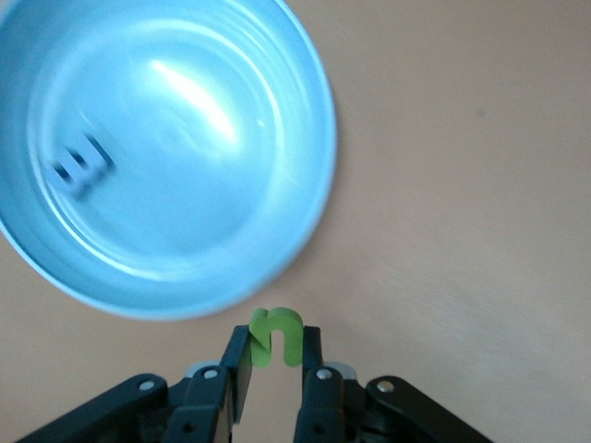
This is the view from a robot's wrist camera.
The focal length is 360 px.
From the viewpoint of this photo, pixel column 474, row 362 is 22.7 cm away.
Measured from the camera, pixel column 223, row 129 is 20.9 cm away.
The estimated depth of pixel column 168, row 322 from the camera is 23.0 cm.
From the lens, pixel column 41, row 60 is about 20.0 cm away.
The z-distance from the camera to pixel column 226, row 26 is 19.8 cm.
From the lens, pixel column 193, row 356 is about 23.2 cm away.
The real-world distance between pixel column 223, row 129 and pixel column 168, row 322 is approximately 12.7 cm.
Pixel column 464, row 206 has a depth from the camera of 21.4 cm.
